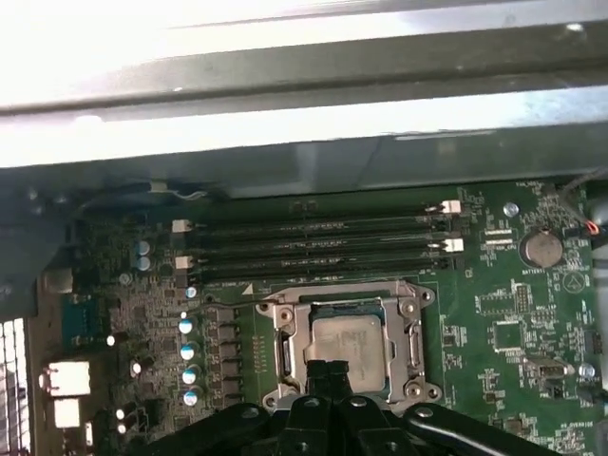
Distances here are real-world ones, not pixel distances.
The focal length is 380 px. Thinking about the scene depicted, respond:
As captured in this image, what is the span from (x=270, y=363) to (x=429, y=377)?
0.09 m

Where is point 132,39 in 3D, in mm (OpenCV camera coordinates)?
(-32, -37, 72)

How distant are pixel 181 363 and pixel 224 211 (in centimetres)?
9.3

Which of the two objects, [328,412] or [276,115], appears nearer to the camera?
[276,115]

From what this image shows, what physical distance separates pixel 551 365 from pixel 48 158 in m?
0.24

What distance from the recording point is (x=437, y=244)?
21.1cm

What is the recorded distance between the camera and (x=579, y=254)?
0.21 metres

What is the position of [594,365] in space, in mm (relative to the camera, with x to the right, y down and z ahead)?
(167, 76, 213)

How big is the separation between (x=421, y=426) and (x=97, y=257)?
7.92 inches

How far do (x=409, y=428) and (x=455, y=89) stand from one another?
0.09 metres

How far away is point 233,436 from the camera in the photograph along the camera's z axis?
103 millimetres

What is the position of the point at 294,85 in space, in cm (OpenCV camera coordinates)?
(-0.1, -2.8, 7.1)

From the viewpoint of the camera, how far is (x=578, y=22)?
6.9cm

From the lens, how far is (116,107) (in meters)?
0.07

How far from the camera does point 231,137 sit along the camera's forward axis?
7.2 cm

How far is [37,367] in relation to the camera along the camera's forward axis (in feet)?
0.63

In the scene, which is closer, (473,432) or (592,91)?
(592,91)

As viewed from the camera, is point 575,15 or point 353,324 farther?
point 353,324

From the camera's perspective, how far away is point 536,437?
0.21 m

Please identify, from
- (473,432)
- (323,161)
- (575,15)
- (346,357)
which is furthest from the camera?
(346,357)

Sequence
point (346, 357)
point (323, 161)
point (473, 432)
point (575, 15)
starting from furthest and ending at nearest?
point (346, 357)
point (323, 161)
point (473, 432)
point (575, 15)

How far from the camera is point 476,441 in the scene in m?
0.10

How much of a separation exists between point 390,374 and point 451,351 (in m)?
0.04
